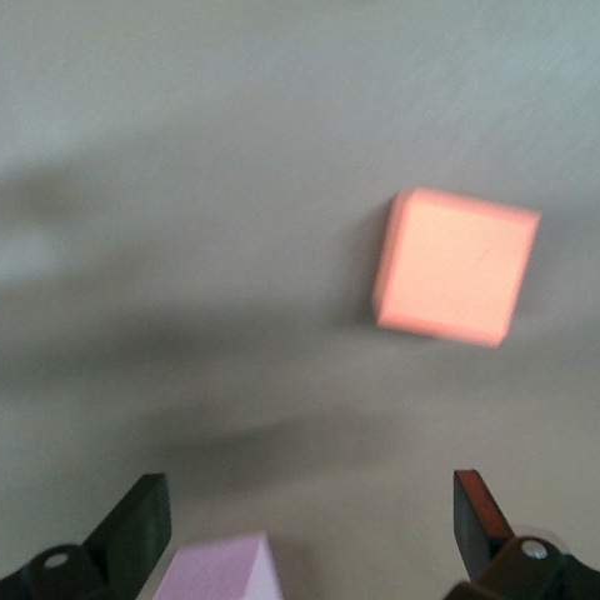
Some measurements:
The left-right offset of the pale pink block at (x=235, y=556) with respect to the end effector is 5.8cm left.
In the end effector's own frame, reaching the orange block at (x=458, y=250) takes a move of 6.1cm right, 7.6cm up and 5.7cm forward.
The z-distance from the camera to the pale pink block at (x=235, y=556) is 30.4cm.
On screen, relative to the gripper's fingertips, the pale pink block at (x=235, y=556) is lower.
